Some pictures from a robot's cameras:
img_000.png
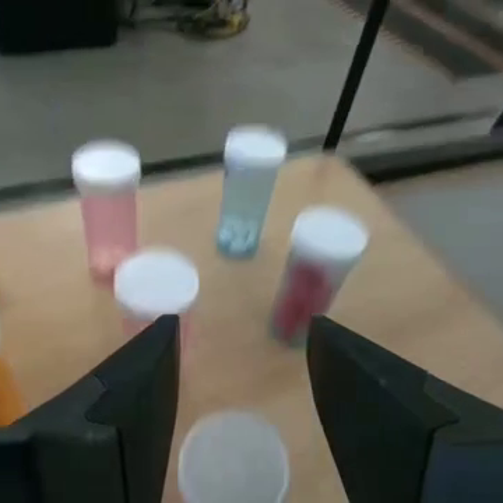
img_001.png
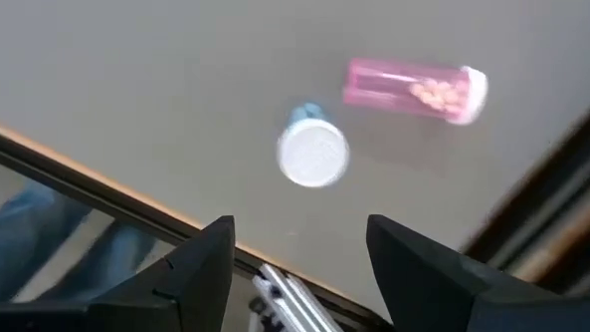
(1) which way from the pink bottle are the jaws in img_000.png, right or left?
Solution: right
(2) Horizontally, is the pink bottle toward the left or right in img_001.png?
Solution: right
